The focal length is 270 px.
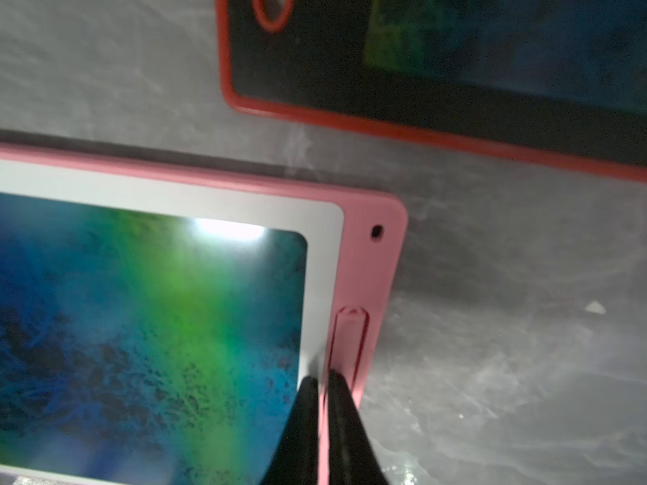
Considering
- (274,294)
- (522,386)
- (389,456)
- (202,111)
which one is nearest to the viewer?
(202,111)

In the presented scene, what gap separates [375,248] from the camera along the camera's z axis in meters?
0.07

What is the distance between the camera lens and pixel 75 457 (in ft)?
0.45

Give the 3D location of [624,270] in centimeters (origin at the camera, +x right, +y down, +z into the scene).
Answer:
(8.2, 0.7, 8.0)

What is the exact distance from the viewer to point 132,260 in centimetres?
7.7

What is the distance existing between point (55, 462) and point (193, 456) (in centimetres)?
8.5

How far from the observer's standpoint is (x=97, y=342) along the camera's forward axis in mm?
95

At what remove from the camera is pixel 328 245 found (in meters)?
0.07

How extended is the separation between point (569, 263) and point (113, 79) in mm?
125

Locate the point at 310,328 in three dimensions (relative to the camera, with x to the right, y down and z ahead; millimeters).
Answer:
(-4, 26, 89)

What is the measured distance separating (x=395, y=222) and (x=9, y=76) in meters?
0.10

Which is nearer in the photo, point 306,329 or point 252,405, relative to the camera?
point 306,329

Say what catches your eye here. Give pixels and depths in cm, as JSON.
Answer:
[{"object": "red-framed tablet", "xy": [440, 133], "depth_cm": 6.1}, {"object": "writing tablet", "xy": [360, 259], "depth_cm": 7.6}, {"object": "stylus", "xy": [350, 340], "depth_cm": 9.1}]

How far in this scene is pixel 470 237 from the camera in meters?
0.08

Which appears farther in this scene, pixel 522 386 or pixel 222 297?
pixel 522 386

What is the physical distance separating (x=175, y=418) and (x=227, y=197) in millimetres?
105

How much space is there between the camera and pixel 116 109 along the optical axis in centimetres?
6.2

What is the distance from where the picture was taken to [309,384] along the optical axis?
0.293ft
